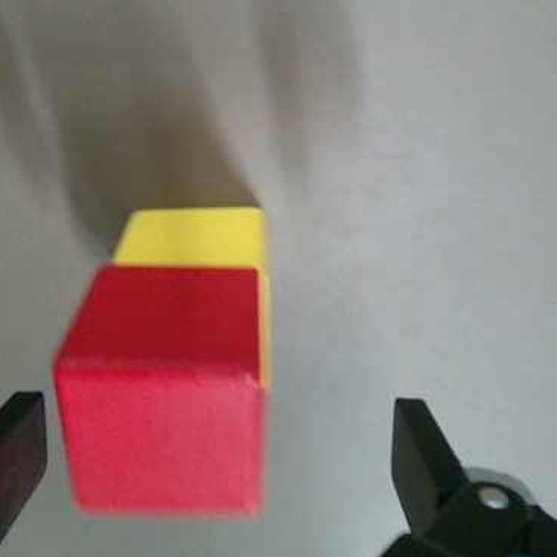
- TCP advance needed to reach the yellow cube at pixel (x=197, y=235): 36 mm.
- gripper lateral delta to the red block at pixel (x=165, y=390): Left 10 mm.
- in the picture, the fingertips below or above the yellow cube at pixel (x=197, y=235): Below.
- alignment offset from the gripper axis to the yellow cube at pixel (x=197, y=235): Left 10 mm / up 52 mm.
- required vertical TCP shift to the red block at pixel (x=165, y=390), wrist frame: Up 26 mm.
